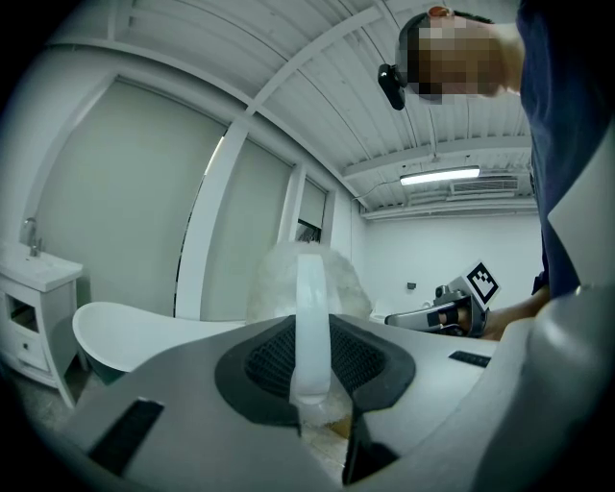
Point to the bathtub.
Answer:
(144,332)

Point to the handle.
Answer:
(309, 327)

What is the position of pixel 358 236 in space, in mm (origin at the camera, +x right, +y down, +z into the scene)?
(1084, -197, 3056)

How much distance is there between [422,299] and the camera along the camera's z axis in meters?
2.327

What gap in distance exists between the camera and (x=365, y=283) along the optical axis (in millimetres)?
3096

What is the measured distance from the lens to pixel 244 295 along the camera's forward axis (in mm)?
1423

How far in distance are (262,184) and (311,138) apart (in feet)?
3.009

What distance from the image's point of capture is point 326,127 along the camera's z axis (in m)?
1.523

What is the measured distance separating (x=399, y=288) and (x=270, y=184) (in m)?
3.012

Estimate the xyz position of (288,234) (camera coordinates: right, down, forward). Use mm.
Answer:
(-235, -128, 1672)

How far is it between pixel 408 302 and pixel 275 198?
3.057 meters

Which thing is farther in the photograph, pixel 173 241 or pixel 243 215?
pixel 243 215

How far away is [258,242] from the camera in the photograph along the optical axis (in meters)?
1.552

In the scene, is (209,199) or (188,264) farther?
(209,199)

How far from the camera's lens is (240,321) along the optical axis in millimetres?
1362

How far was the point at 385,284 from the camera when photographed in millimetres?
2837

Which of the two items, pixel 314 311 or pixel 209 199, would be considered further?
pixel 209 199

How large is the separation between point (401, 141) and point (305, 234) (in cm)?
194.3

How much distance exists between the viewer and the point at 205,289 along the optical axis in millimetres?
1129
